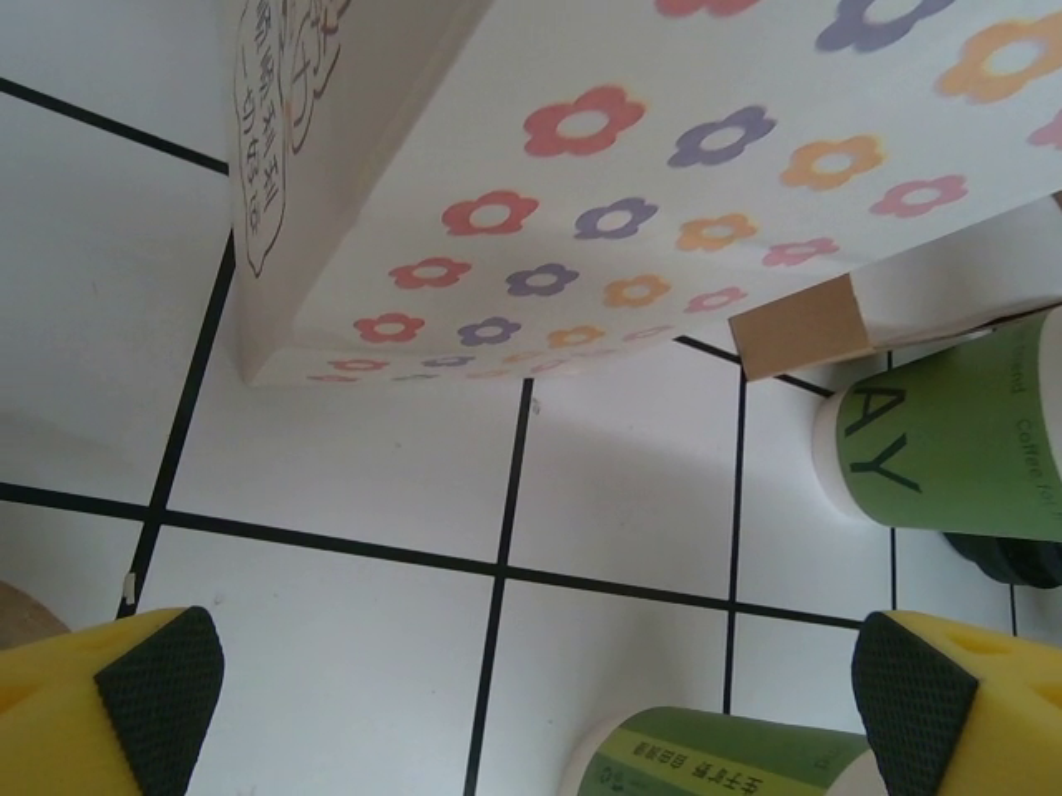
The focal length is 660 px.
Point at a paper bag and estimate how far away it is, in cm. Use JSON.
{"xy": [697, 183], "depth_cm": 9.5}
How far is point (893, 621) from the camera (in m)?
0.09
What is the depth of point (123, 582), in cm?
16.0
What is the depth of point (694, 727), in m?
0.18
